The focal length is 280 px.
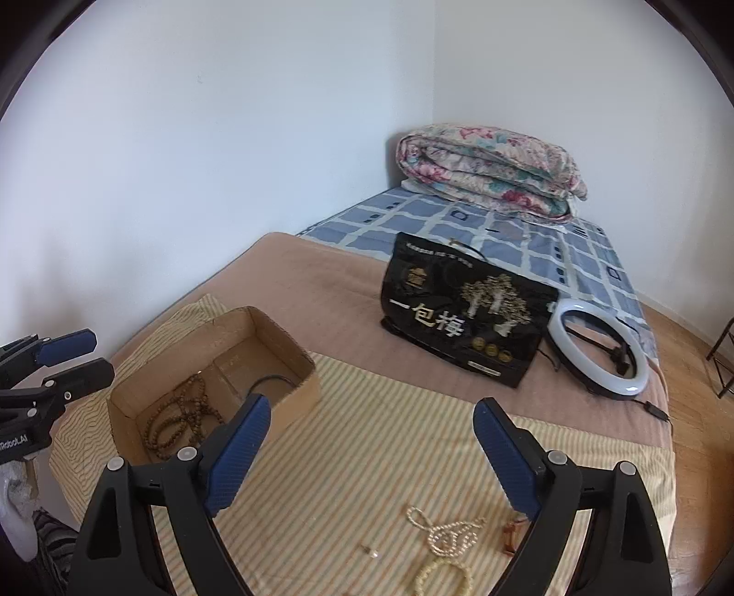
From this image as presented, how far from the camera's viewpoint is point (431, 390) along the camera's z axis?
34.6 centimetres

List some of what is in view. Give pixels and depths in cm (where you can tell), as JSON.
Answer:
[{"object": "tiny stud", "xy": [372, 553], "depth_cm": 20.0}, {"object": "cream bead bracelet", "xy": [443, 575]}, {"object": "pearl strand", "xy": [452, 534]}, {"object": "brown bead string", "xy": [183, 417]}, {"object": "open cardboard box", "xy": [297, 366], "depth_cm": 34.7}, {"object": "white ring light", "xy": [596, 353]}]

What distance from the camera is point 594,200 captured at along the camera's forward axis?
3.289ft

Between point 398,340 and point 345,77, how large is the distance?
2.604ft

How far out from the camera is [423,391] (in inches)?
13.63

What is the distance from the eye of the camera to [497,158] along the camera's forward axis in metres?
0.80

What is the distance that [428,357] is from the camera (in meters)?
0.40

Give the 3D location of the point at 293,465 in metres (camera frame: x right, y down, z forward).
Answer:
(-0.082, 0.161, 0.271)

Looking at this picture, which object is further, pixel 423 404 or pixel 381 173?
pixel 381 173

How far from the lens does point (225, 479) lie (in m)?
0.07

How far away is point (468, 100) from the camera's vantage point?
1055mm

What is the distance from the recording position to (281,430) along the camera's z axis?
0.975ft

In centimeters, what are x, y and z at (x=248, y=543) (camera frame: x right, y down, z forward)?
(-12.2, 22.7, 19.8)

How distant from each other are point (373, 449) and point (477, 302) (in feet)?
0.72

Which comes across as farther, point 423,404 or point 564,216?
point 564,216

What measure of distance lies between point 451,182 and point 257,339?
2.986 feet

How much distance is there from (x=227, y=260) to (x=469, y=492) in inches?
25.08

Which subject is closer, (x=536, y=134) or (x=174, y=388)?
(x=174, y=388)
